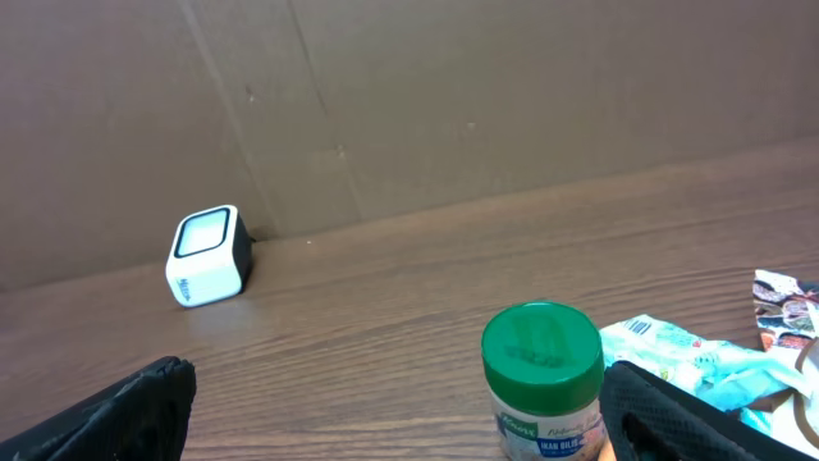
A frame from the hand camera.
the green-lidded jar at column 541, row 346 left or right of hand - Right
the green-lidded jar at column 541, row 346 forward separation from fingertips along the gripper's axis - 10.8 centimetres
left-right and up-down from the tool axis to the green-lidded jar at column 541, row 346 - 7.4 centimetres to the right, 8.1 centimetres down
